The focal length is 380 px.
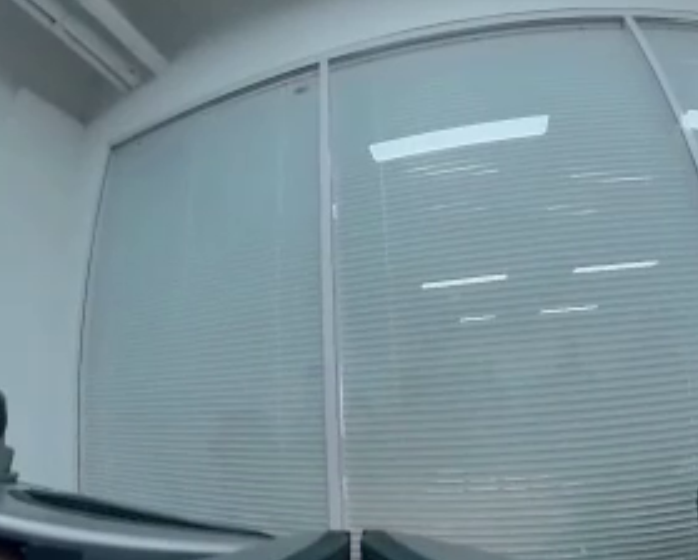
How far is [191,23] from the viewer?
5.856ft

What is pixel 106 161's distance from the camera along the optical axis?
1610 mm

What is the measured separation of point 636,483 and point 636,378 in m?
0.254

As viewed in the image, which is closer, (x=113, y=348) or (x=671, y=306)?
(x=671, y=306)

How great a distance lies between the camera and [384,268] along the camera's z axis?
1041 millimetres

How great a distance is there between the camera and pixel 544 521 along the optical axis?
0.717 meters

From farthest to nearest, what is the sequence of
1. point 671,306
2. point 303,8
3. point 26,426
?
point 303,8 → point 26,426 → point 671,306

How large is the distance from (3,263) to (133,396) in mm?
805

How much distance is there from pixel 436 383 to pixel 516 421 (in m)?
0.217

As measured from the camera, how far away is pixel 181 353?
3.799ft

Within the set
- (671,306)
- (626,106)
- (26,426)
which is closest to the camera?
(671,306)

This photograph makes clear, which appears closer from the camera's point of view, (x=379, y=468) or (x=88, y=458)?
(x=379, y=468)

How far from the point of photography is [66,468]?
1155 millimetres

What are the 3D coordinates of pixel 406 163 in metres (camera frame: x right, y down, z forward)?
(0.170, -0.350, 1.122)

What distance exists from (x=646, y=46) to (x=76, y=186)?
2420 mm

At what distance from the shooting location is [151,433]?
110.1 centimetres

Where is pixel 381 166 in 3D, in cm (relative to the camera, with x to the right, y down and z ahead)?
(9.7, -34.7, 114.4)

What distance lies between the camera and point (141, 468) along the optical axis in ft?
3.517

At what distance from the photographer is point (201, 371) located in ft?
3.661

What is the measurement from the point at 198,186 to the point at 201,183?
0.013m

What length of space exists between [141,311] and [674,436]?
1660mm

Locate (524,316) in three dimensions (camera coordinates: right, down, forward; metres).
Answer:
(0.437, 0.082, 0.889)

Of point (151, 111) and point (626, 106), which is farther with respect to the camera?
point (151, 111)
